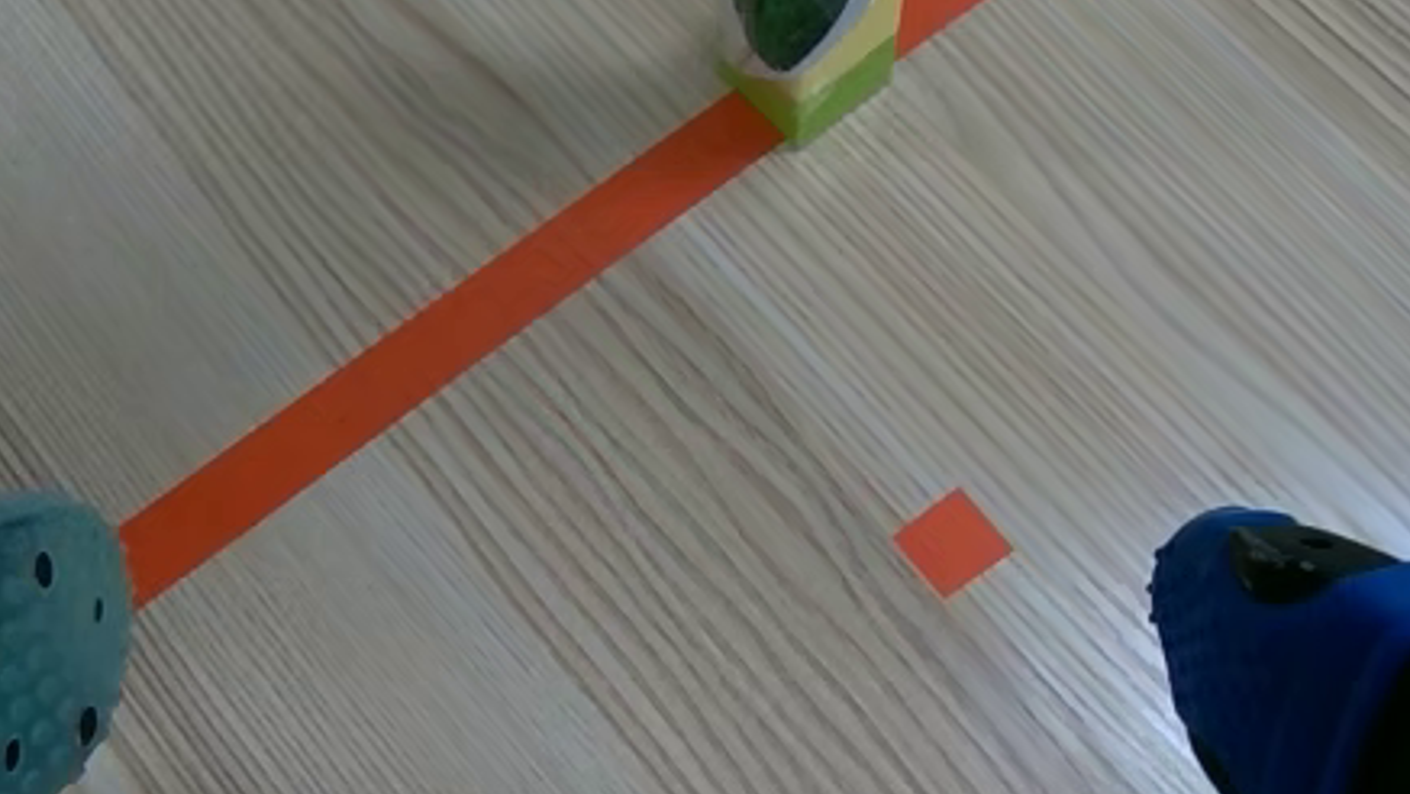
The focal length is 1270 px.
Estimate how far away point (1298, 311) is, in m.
0.30
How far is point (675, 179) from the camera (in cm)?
31.7
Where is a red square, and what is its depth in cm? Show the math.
Pixel: (950, 543)
Edges: (918, 568), (986, 519)
Size in the image = sqrt((986 - 918)**2 + (568 - 519)**2) = 84 px
Physical size ~ 2.0 cm
Depth = focal length * physical size / size in the image = 1270 * 2.0 / 84 = 30.2 cm
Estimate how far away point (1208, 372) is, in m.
0.30
